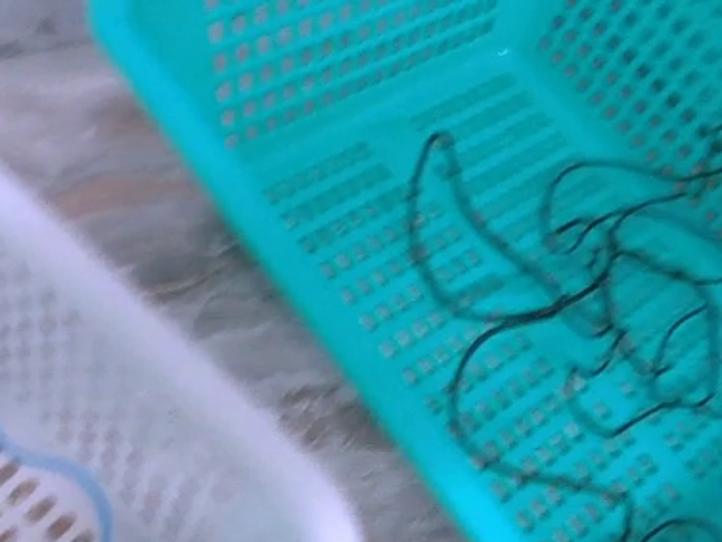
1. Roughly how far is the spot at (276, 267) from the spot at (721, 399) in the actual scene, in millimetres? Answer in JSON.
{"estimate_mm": 235}
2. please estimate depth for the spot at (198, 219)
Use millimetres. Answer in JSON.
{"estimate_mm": 343}
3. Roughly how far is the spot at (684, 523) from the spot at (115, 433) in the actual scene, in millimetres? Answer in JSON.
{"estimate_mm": 232}
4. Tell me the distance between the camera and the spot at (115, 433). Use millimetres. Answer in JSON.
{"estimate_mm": 237}
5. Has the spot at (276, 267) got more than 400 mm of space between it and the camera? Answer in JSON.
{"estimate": false}
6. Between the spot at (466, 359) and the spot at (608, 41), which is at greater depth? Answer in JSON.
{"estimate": "spot at (608, 41)"}
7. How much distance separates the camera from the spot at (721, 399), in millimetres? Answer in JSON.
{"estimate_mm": 339}
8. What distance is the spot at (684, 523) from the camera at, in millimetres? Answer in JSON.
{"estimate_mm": 306}
